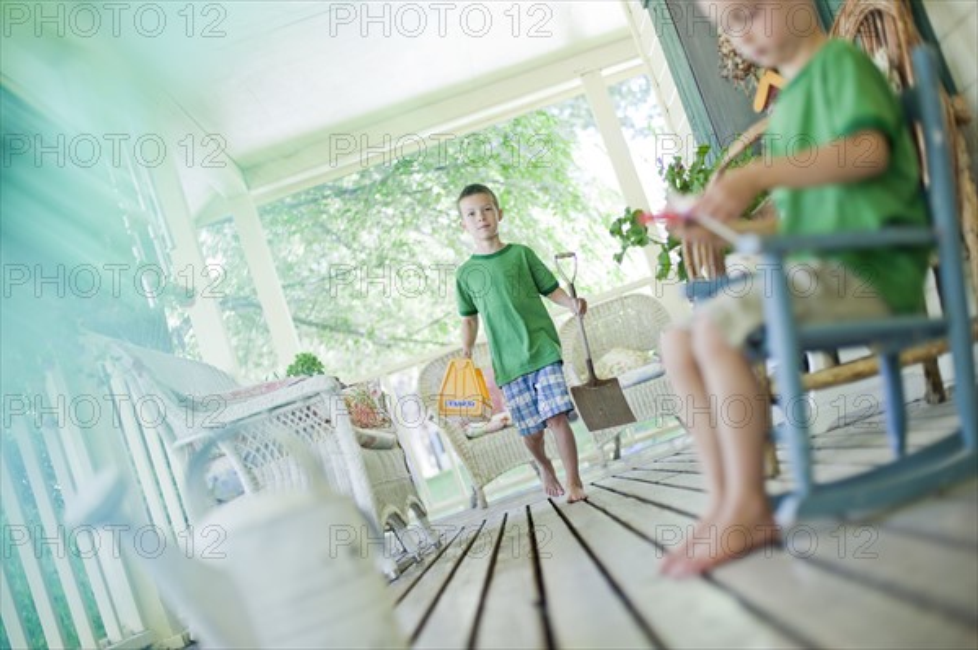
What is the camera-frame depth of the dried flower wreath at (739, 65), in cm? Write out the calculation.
Opposite edges: (717, 40), (758, 81)
Actual size across the view ≈ 20.6 cm
Apparent size = √((758 − 717)² + (81 − 40)²) = 58 px
Focal length ≈ 850 px
Depth = focal length × actual size / apparent size = 850 × 20.6 / 58 = 301.9 cm
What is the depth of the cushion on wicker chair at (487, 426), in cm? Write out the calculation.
Opposite edges: (464, 433), (511, 418)
Actual size across the view ≈ 29.1 cm
Apparent size = √((511 − 464)² + (433 − 418)²) = 49 px
Depth = focal length × actual size / apparent size = 850 × 29.1 / 49 = 504.8 cm
